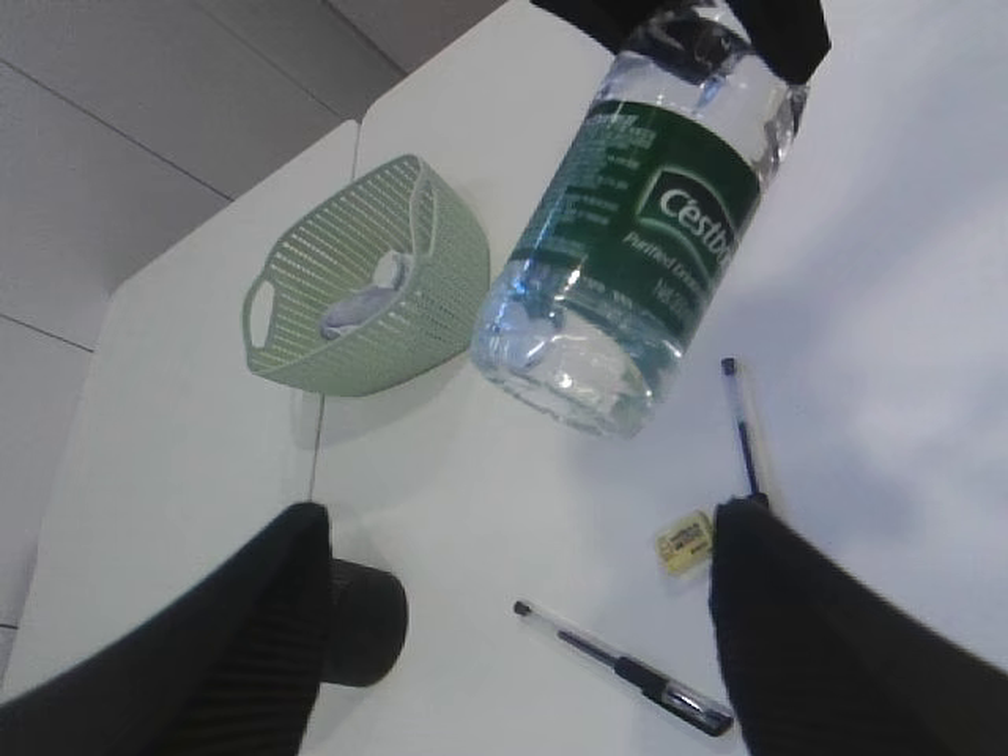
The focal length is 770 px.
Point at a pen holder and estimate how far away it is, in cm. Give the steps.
Pixel: (366, 626)
Edge pixels: (361, 687), (373, 568)
Size in pixels = sqrt((373 - 361)^2 + (687 - 568)^2) = 120 px
True size: about 7.9 cm
Depth = focal length * true size / size in pixels = 770 * 7.9 / 120 = 50.7 cm
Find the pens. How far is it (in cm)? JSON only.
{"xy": [632, 670], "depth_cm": 41.2}
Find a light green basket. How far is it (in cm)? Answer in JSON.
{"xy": [392, 340], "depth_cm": 58.0}
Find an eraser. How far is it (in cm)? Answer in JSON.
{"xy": [682, 542], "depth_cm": 41.8}
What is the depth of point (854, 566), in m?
0.368
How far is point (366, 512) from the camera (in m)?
0.619
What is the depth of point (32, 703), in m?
0.070
